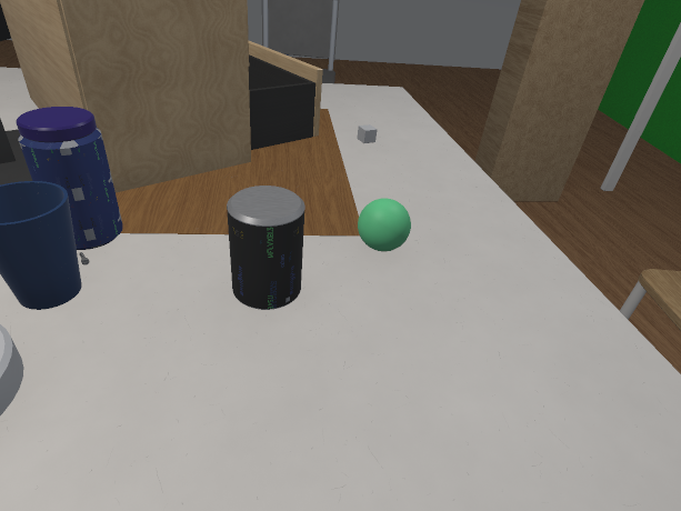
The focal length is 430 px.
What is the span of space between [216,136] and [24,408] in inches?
17.94

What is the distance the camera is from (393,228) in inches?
20.28

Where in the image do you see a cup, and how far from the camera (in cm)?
(33, 242), 37.6 cm

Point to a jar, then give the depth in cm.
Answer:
(74, 167), 44.5 cm

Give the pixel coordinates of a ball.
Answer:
(383, 224)

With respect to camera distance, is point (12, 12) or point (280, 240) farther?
point (12, 12)

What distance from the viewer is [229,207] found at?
0.404 m

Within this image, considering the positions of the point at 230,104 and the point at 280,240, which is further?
the point at 230,104

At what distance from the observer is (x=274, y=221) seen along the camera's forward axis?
1.279 ft

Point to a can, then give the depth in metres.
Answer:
(266,246), 0.400 metres

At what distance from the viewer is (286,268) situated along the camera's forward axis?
425 mm

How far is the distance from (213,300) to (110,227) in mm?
166

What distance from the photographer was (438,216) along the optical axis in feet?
2.121

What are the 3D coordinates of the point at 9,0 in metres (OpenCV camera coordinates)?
(-0.546, -0.421, 0.710)

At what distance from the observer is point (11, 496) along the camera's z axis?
288mm

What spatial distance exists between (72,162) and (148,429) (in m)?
0.282

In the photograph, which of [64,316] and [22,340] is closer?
[22,340]

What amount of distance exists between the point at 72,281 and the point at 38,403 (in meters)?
0.130

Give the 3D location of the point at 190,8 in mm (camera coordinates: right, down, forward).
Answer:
(-194, -320, 559)

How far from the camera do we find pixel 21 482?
11.62 inches

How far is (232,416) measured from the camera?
1.149 feet
